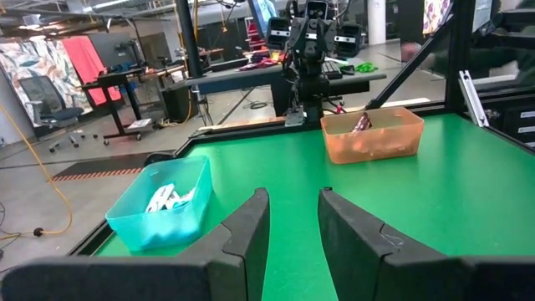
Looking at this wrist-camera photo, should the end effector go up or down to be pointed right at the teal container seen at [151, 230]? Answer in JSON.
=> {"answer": "down"}
